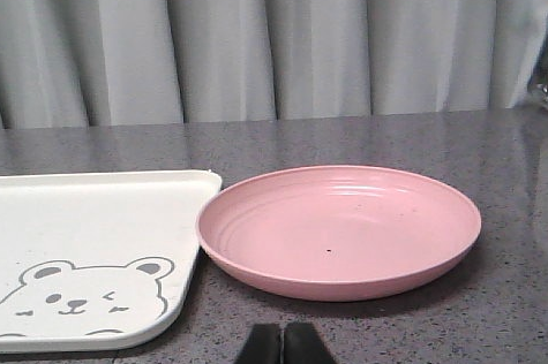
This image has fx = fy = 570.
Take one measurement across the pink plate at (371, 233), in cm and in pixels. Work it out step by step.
Physical size ≈ 18.4 cm
Endpoints: (197, 233), (478, 233)
Size in the image = 478 - 197 = 281 px
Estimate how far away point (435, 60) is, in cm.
75.0
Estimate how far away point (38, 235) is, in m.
0.452
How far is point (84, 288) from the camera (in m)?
0.371
